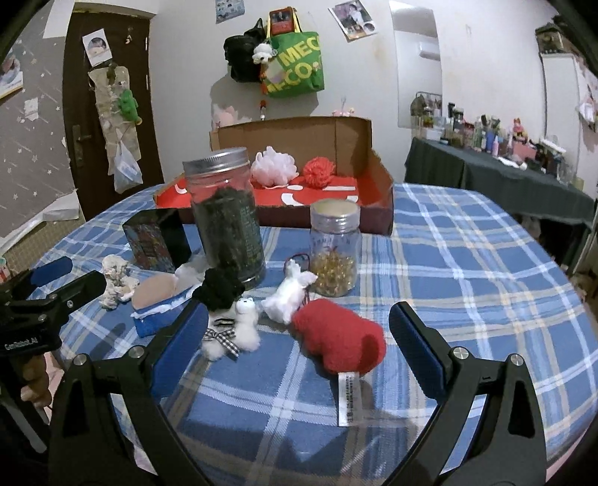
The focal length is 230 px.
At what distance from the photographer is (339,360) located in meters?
0.122

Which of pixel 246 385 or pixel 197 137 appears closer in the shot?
pixel 246 385

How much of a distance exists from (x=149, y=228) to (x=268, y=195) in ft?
0.802

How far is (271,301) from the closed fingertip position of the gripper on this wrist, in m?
0.044

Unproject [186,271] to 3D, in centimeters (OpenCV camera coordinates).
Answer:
(-11.3, 3.3, 21.7)

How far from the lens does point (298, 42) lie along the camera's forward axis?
867 mm

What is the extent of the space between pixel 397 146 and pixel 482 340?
1.351 metres

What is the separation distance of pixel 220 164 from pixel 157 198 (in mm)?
230

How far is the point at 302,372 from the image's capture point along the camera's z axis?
0.136 m

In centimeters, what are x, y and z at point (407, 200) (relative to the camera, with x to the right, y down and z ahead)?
(19.6, -6.8, 37.4)

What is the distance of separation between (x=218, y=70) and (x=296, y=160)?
4.050ft

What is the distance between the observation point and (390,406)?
0.348 ft

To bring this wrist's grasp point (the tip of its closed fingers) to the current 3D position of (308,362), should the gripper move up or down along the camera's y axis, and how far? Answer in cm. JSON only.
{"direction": "down", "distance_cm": 4.9}

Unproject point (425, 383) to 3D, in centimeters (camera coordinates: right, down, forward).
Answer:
(4.8, 5.4, 6.4)

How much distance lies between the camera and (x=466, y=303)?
16.4 centimetres

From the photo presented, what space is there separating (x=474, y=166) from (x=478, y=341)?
0.740 metres

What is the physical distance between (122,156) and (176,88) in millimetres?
636

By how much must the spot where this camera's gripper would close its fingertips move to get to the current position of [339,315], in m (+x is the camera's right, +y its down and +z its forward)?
(0.027, 0.015, 0.017)

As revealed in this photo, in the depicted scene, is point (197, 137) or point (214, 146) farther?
point (197, 137)

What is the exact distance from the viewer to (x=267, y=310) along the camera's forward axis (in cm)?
16.6

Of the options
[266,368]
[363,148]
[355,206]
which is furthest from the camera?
[363,148]

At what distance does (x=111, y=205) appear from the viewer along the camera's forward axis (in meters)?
1.114

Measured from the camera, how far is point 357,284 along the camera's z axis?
21.0 centimetres

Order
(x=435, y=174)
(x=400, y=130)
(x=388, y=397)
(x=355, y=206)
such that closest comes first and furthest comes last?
(x=388, y=397)
(x=355, y=206)
(x=435, y=174)
(x=400, y=130)

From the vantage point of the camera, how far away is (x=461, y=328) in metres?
0.144

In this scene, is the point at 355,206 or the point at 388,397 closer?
the point at 388,397

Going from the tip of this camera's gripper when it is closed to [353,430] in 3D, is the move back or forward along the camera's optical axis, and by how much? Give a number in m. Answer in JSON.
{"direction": "back", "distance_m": 0.033}
